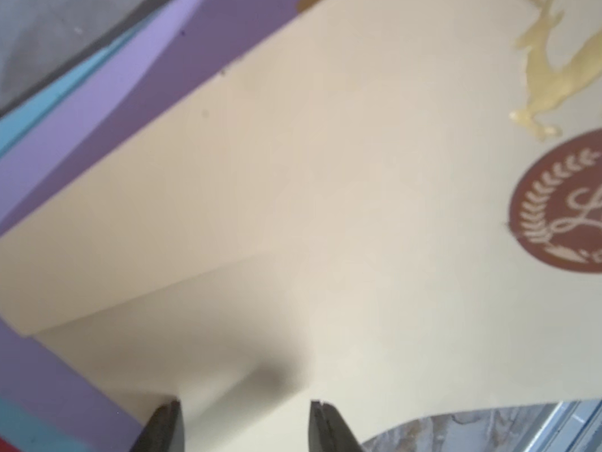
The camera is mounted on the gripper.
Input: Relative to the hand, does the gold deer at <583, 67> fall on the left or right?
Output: right
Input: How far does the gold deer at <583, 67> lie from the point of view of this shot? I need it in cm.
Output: around 6.9 centimetres
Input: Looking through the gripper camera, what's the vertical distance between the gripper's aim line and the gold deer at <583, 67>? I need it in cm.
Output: 7.8 centimetres up
